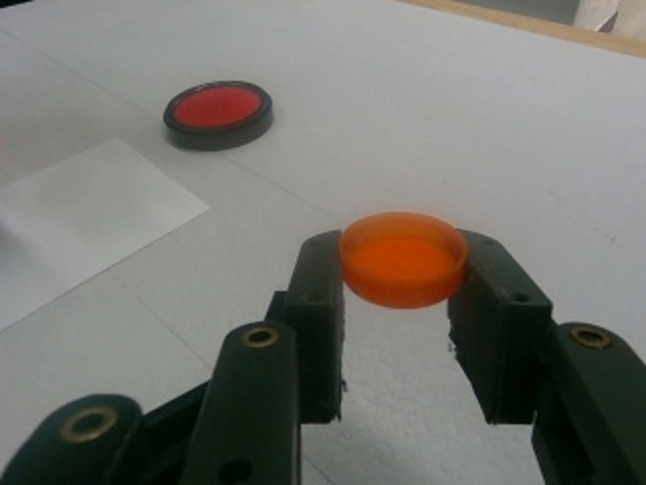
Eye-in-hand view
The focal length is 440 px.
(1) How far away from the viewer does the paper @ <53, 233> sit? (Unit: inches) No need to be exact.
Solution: 9
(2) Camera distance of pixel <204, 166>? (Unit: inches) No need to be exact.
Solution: 10
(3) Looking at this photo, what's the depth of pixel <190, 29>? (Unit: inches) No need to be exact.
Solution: 17
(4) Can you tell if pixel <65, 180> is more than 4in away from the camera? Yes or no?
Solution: Yes.
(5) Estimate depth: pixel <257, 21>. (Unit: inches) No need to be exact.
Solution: 17
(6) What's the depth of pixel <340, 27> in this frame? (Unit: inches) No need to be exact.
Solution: 16
